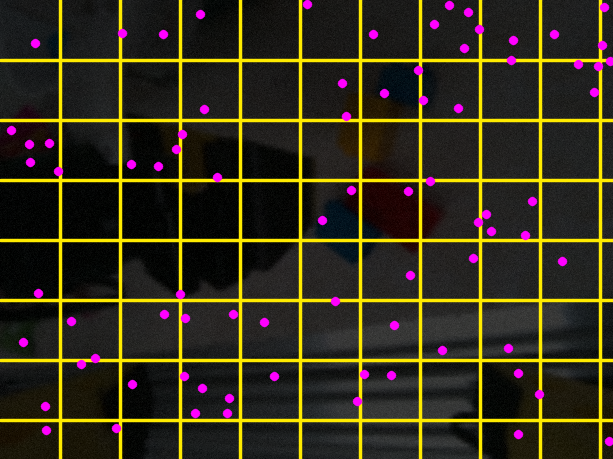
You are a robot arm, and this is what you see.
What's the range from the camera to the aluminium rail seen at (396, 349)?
~13.0 inches.
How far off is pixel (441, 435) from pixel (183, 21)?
~12.9 inches.
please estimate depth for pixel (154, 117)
~16.6 inches.
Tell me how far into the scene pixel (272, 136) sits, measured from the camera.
~14.0 inches.
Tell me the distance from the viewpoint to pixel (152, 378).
~19.3 inches.
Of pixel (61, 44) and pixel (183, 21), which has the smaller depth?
Pixel (183, 21).
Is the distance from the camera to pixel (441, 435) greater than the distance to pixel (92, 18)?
Yes.
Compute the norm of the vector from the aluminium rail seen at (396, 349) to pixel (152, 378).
~12.2 inches.
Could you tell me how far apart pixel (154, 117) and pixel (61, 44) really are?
~4.8 inches.
